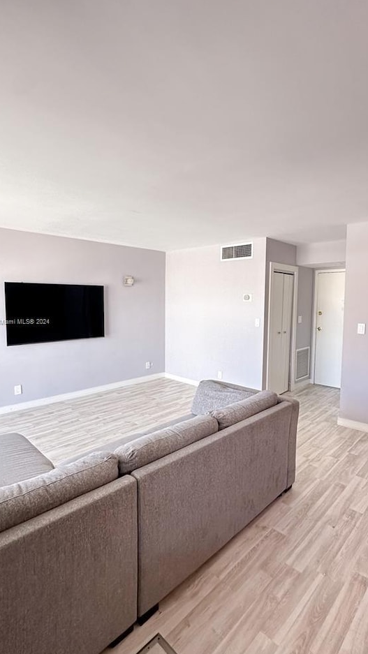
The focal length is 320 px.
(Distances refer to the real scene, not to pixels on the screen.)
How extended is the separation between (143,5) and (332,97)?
0.90m

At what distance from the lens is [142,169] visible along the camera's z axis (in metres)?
2.20

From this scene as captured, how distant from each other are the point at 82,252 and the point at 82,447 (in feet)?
9.36

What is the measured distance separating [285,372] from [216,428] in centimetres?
361

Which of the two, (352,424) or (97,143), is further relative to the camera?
(352,424)

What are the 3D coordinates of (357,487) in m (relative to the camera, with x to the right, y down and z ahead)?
(1.40, 1.30, 2.60)

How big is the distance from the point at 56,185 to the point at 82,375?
10.2ft

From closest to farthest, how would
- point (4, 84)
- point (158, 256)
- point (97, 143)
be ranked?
point (4, 84) < point (97, 143) < point (158, 256)

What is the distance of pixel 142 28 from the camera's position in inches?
41.7

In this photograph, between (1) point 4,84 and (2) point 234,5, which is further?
(1) point 4,84

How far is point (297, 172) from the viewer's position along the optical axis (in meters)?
2.20

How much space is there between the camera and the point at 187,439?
1.70m

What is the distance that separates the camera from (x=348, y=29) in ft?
3.46

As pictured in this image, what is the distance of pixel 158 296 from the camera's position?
5937mm

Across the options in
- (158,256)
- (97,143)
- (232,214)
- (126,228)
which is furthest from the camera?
(158,256)

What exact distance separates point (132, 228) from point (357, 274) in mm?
2774

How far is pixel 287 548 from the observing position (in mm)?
1961

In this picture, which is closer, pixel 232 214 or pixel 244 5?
pixel 244 5

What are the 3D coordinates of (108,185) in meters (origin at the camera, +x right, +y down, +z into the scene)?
(-0.60, -1.13, 2.49)

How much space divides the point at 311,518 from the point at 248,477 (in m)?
0.67

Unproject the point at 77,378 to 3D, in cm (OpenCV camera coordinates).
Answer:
(-163, 79, 484)

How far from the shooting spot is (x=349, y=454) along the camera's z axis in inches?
125

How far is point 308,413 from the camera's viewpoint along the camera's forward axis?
14.1ft
